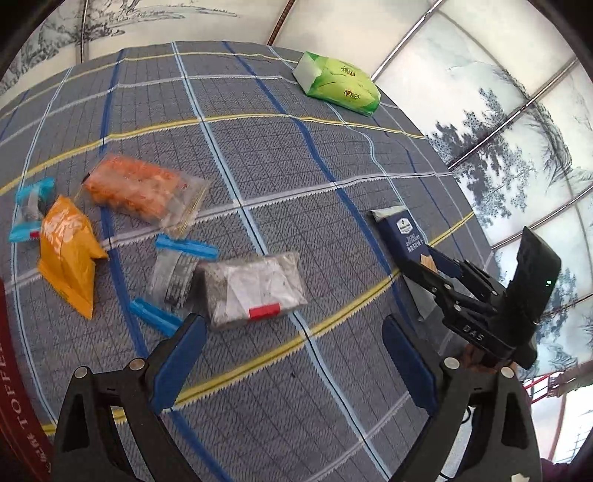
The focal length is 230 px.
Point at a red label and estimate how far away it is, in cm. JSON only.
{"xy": [268, 310], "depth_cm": 12.3}
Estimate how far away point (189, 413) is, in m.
0.101
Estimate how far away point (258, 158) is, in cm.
19.7
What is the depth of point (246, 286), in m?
0.122
